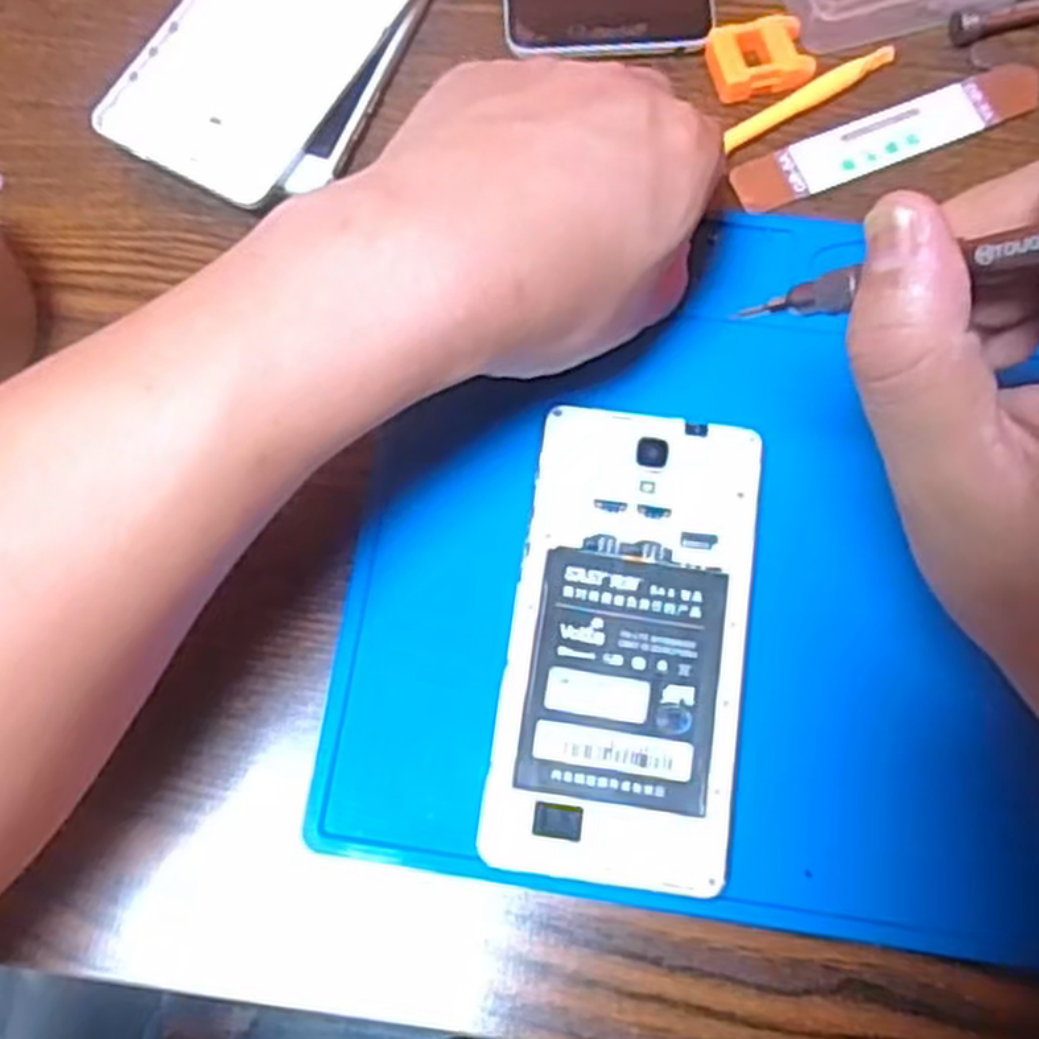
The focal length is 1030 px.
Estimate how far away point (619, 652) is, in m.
0.31
